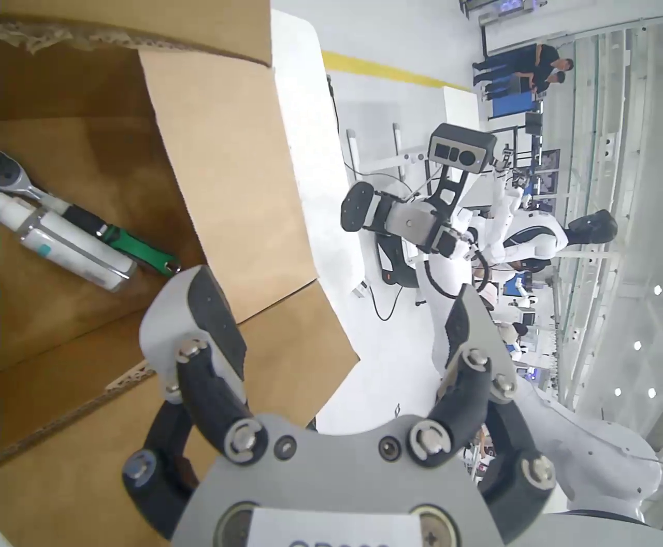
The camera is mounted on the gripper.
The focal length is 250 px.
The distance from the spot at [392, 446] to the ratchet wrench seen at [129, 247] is 1 foot.
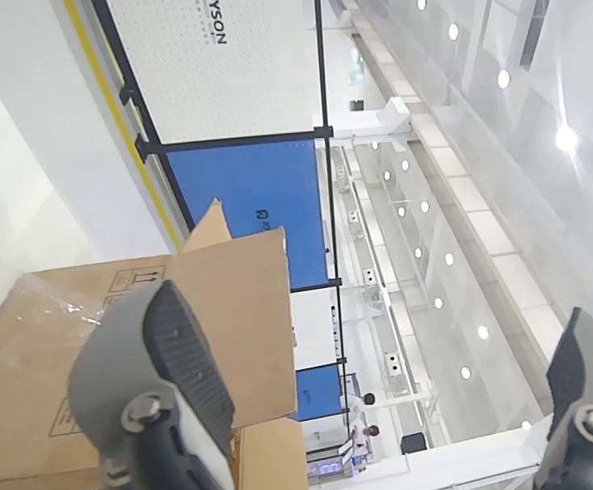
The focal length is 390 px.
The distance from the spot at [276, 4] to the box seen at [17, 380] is 8 feet.
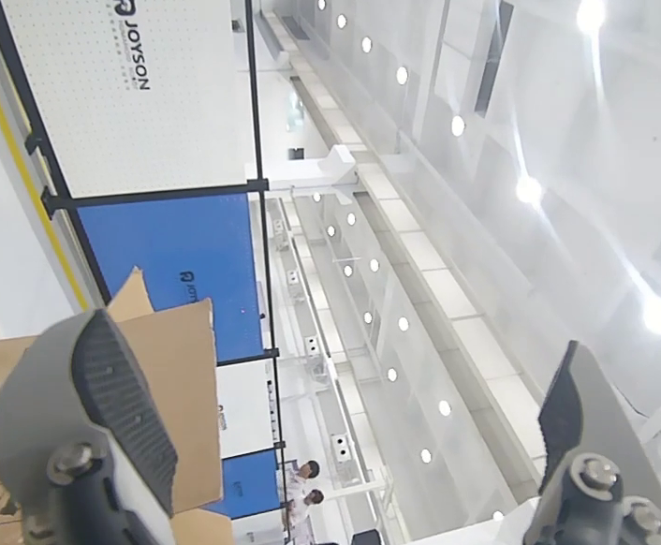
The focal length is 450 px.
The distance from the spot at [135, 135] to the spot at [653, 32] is 11 feet.
